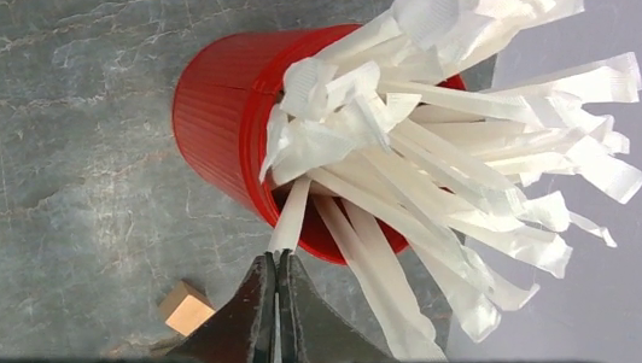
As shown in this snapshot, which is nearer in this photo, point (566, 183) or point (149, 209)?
point (149, 209)

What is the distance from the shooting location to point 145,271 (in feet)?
1.121

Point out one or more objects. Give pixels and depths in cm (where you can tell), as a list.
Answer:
- white packet [291, 224]
- red cup [227, 127]: 23.0 cm

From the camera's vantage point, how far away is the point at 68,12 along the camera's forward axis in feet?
0.950

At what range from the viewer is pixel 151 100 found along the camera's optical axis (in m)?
0.321

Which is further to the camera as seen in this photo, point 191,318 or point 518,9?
point 191,318

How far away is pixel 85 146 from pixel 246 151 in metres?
0.151

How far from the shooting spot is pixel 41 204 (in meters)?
0.303

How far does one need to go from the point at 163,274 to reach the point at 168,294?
15mm

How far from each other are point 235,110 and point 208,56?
0.100 meters

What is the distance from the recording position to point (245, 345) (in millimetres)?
81

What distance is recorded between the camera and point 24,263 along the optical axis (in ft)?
1.000

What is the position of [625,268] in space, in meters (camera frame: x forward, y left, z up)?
(0.396, -0.224, -0.065)

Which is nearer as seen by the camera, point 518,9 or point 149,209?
point 518,9

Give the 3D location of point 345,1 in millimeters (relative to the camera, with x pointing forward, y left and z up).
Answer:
(369, -16, 124)

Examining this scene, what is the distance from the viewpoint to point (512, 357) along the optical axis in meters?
0.489

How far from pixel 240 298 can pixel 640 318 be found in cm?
38.1

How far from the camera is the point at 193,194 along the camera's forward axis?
347 millimetres
